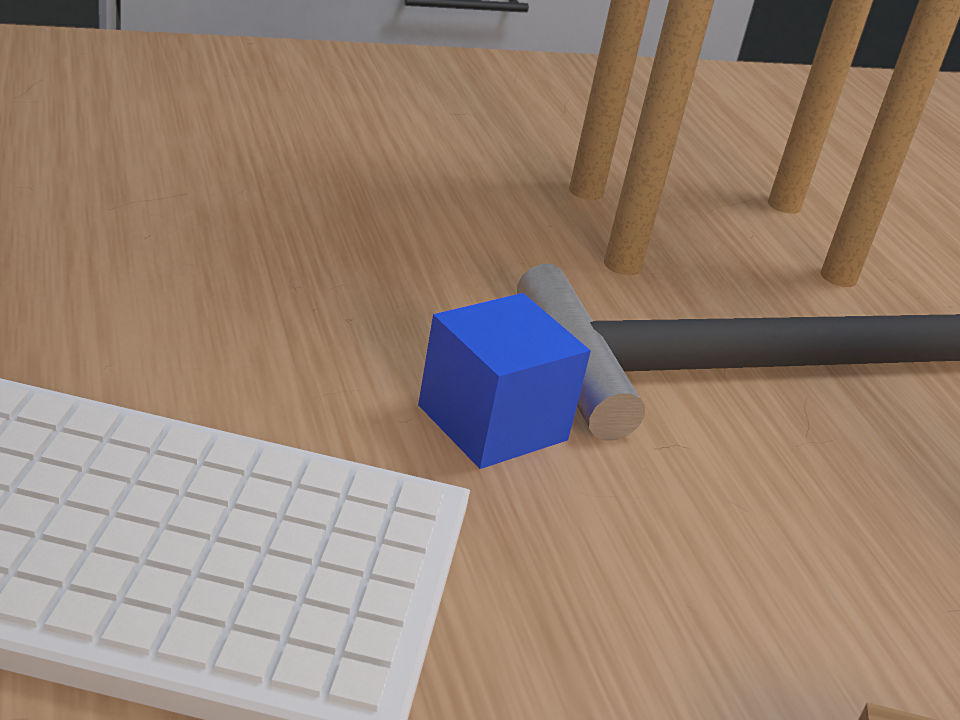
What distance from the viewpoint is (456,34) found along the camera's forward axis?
4.794 ft

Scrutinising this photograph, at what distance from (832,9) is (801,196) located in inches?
4.64

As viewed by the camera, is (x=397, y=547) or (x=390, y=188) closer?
(x=397, y=547)

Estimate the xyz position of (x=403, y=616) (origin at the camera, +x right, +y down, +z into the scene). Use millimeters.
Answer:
(-26, 89, 428)

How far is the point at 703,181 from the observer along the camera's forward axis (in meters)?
0.810

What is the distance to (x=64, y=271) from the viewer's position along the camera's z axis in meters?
0.602

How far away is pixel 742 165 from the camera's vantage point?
0.841m

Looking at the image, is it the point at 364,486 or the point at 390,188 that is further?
the point at 390,188

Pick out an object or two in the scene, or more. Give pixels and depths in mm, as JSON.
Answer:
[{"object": "block", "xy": [502, 378], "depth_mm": 503}]

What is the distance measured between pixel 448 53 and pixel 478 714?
61.5 centimetres

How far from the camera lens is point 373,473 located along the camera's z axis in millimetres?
488

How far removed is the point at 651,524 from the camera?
0.517 metres

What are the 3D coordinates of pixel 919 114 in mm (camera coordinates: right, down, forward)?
(235, -131, 662)

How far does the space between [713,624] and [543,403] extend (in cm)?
11.7

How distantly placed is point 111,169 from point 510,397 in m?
0.309

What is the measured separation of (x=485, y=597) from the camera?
1.529 ft

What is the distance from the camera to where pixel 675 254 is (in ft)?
2.359
